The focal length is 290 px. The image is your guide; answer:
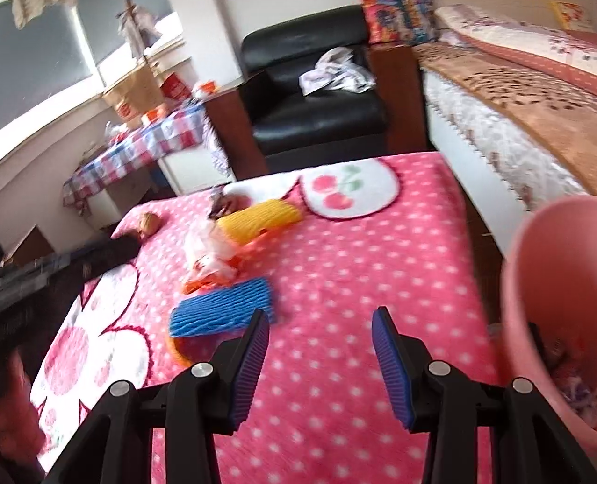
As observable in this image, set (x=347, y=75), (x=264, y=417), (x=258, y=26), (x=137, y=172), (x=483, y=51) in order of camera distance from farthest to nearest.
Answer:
(x=137, y=172) → (x=258, y=26) → (x=347, y=75) → (x=483, y=51) → (x=264, y=417)

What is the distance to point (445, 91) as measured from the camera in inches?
30.13

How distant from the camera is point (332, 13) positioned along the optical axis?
1219mm

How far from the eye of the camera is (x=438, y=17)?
3.449 feet

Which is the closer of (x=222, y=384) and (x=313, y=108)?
(x=222, y=384)

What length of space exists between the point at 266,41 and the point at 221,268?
1613 mm

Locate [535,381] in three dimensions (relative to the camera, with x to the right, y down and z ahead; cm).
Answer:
(11.8, 7.2, 9.5)

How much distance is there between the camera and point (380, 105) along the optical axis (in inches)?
40.52

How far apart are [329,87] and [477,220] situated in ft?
2.821

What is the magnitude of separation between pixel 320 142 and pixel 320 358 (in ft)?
3.629

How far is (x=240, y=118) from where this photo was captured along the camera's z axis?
1.146 meters

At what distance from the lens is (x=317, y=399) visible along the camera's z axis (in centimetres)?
16.7

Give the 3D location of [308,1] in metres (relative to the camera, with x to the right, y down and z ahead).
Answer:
(0.021, -1.427, 1.261)

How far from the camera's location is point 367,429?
0.141 metres

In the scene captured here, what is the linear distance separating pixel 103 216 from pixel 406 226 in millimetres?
2045

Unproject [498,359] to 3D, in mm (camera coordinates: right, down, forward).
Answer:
(123, 74, 137)

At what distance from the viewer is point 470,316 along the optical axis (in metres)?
0.163

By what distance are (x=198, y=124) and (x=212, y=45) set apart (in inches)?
28.49

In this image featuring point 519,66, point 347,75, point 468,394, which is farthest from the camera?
point 347,75

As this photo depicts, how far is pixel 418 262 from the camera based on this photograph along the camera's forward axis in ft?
0.718

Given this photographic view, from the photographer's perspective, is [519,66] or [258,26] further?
[258,26]

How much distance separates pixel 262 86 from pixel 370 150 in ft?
2.107

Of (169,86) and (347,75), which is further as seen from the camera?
(169,86)
